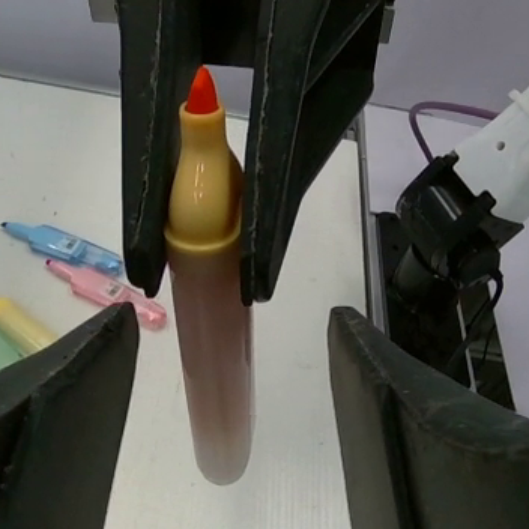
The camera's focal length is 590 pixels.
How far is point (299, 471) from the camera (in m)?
0.44
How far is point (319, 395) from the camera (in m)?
0.48
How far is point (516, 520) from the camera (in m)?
0.05
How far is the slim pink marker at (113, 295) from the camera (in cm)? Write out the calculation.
Physical span ~ 11.7 cm
Opposite edges: (46, 264), (166, 320)
Apparent span = sqrt((166 - 46)**2 + (320 - 264)**2) = 132 px
Distance from the camera = focal length * physical span / apparent span = 590 * 11.7 / 132 = 52.3 cm
